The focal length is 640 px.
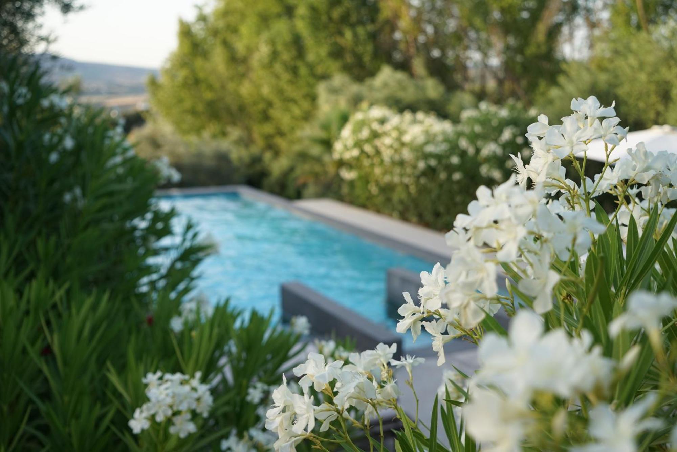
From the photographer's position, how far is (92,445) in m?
2.07

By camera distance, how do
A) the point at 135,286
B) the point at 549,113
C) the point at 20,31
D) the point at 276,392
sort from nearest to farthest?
the point at 276,392, the point at 135,286, the point at 20,31, the point at 549,113

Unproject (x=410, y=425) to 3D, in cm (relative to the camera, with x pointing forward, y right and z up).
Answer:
(95, 11, -29)

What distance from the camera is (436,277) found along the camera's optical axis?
2.99 ft

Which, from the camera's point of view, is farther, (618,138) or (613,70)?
(613,70)

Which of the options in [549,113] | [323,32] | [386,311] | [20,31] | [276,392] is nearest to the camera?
[276,392]

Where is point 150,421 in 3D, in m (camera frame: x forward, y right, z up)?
(1.86, -0.54, -0.57)

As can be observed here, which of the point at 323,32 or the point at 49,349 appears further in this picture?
the point at 323,32

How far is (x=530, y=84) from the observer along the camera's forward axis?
1480 centimetres

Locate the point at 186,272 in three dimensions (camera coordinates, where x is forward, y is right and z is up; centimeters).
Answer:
(340, -80, -24)

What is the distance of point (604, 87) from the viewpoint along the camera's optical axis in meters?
9.76

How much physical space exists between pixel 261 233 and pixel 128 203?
753 centimetres

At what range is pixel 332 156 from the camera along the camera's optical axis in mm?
13219

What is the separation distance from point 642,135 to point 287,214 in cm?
861

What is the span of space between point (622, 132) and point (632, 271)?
218 millimetres

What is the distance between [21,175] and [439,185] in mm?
7503

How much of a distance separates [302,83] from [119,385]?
14948 mm

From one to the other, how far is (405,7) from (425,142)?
6963 mm

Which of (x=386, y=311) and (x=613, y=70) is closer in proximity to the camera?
(x=386, y=311)

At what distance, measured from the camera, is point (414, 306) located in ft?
3.09

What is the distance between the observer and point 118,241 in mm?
3672

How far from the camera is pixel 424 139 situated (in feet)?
33.9

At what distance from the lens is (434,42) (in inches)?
655
